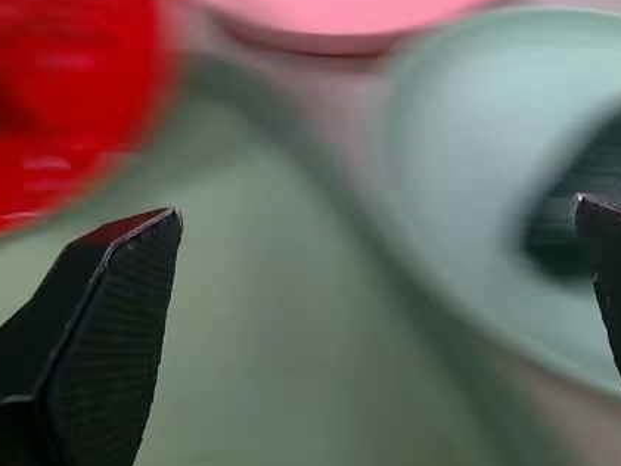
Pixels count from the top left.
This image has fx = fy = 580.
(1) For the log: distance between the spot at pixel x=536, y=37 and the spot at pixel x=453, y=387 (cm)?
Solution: 17.7 centimeters
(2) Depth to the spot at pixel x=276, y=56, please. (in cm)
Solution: 26.3 centimeters
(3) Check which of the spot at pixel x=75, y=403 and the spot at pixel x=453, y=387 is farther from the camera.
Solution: the spot at pixel x=453, y=387
